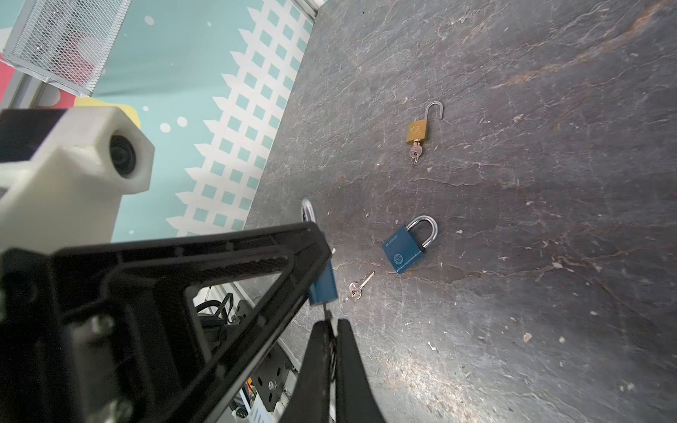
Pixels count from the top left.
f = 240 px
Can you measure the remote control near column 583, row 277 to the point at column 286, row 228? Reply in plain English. This image doesn't seem to have a remote control in it.
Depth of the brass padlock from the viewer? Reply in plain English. I'd say 28.7cm.
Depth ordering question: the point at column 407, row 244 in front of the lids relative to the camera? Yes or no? I don't see the lids anywhere in the frame.
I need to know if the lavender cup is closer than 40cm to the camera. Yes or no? I can't tell, because I don't see any lavender cup.
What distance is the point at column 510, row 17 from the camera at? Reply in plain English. 25.3cm.
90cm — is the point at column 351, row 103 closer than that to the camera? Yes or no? yes
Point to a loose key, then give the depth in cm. column 357, row 289, 29.5cm
